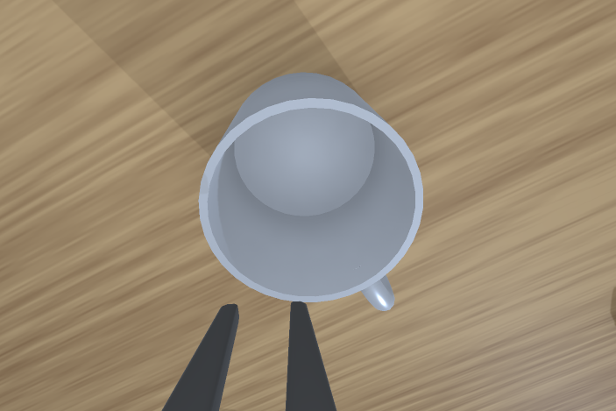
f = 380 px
| the mug seen at x=311, y=194 side relative to gripper (left/right) | right |
| the spot at pixel x=244, y=372 lateral displacement from the jaws | 3.2 cm left |
| the mug seen at x=311, y=194 approach-axis distance ahead of gripper | 9.4 cm |
| the spot at pixel x=567, y=397 from fingertips, gripper axes | 22.6 cm right, then 18.6 cm down, then 10.8 cm forward |
| gripper-frame up/down to the mug seen at x=311, y=194 | 0.4 cm up |
| forward reach from the jaw tips to the spot at pixel x=244, y=372 | 9.8 cm |
